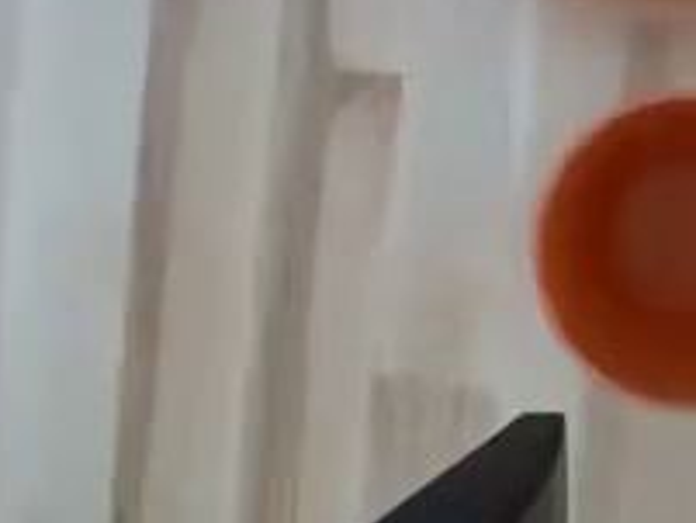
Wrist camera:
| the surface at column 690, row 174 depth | 36.0 cm |
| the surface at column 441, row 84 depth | 38.1 cm |
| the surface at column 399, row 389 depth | 39.2 cm |
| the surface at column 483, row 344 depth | 38.3 cm |
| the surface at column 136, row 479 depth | 41.9 cm |
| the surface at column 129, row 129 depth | 41.1 cm |
